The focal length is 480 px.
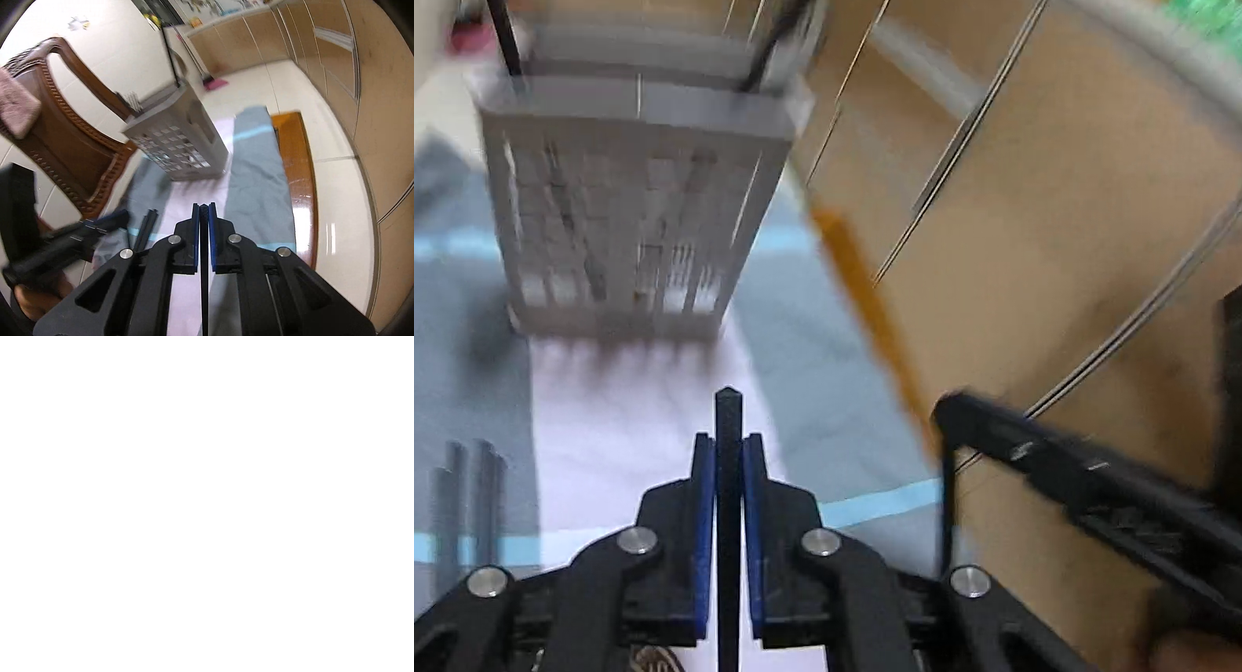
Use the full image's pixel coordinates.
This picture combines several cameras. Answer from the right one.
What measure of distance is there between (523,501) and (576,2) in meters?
2.193

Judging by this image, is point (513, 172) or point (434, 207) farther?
point (434, 207)

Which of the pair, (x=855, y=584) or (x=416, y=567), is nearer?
(x=855, y=584)

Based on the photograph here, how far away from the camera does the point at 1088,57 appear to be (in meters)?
0.512

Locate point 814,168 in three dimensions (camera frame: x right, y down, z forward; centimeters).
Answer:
(-2.6, -43.2, 119.8)

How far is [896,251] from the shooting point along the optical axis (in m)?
0.913

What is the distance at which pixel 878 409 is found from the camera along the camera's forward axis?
30.3 centimetres

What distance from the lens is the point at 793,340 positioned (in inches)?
12.34

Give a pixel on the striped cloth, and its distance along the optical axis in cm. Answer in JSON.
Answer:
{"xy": [621, 435], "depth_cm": 23.0}

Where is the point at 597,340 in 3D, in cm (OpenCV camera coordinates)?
(-13.4, 0.3, 26.0)

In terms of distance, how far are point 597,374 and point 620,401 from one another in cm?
2.2

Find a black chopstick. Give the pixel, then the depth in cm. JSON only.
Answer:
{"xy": [728, 411], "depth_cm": 11.7}

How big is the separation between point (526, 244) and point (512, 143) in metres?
0.062

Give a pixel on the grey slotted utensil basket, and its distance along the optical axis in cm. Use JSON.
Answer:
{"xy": [638, 200], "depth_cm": 21.2}

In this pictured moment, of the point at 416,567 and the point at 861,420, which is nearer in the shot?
the point at 416,567

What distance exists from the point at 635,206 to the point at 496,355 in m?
0.119

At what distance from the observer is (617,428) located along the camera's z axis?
23.1 cm

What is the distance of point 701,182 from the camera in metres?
0.215

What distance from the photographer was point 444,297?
225 mm

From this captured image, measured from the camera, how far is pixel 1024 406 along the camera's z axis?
65.0 cm
